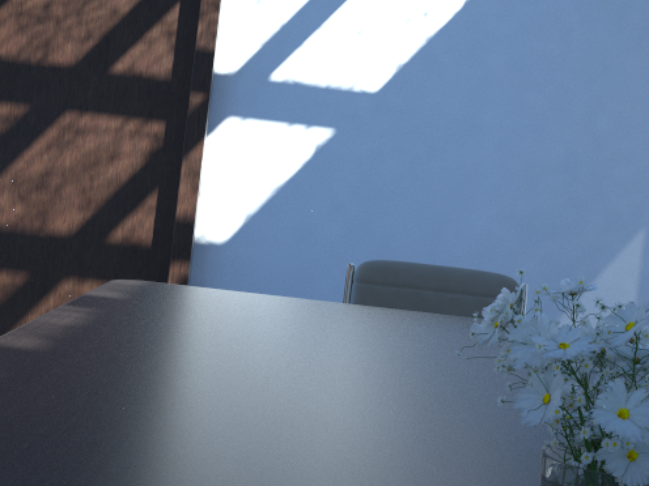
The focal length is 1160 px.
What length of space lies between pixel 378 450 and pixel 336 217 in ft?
14.4

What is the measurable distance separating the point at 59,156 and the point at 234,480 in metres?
4.86

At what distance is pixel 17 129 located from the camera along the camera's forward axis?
6.02 metres

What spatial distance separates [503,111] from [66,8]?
2.30 metres

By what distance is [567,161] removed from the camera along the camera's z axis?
19.5 ft

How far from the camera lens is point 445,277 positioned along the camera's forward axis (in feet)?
11.5

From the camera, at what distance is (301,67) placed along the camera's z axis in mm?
5927

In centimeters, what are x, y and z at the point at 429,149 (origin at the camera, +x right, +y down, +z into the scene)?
(54, -48, 594)

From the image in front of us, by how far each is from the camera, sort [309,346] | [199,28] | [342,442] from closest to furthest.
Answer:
[342,442]
[309,346]
[199,28]

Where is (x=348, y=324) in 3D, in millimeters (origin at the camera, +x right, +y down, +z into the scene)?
(60, 198, 2828)

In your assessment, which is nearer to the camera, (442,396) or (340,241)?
(442,396)

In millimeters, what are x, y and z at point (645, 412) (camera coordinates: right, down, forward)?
(267, 141, 955)

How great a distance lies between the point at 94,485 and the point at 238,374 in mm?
741

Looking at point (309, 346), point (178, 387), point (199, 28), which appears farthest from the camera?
point (199, 28)

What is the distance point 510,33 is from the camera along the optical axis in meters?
5.90

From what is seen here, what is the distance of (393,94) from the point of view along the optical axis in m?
5.93

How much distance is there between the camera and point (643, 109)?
19.4 feet

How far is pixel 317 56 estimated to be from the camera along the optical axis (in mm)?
5923

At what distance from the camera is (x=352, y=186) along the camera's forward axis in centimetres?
596

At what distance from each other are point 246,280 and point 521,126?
1.62m

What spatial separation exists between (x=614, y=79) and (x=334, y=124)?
148 cm

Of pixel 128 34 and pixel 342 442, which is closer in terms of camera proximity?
pixel 342 442

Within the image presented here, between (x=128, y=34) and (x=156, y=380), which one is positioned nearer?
(x=156, y=380)
